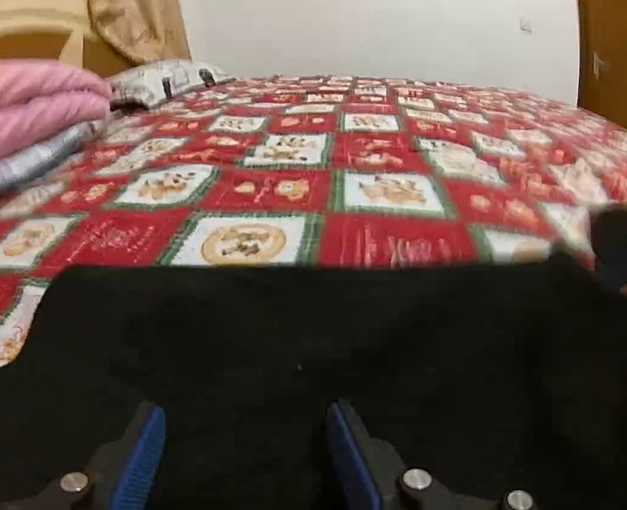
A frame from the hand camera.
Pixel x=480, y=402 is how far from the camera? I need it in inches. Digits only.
4.6

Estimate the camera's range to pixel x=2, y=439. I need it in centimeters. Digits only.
8.7

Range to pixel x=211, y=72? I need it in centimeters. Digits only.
117.7

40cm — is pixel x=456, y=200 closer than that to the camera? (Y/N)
Y

